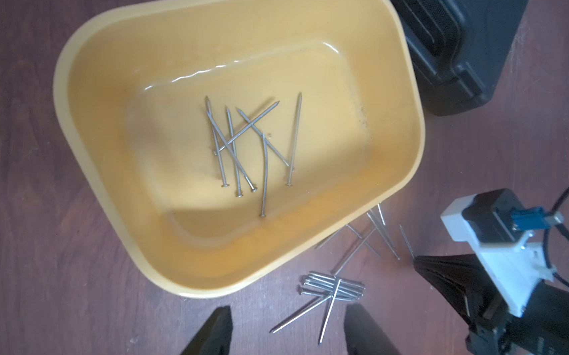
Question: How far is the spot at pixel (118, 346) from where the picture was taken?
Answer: 17.9 centimeters.

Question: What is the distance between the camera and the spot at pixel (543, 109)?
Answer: 38.9 centimeters.

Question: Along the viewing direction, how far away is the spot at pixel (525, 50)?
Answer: 36.5 centimeters.

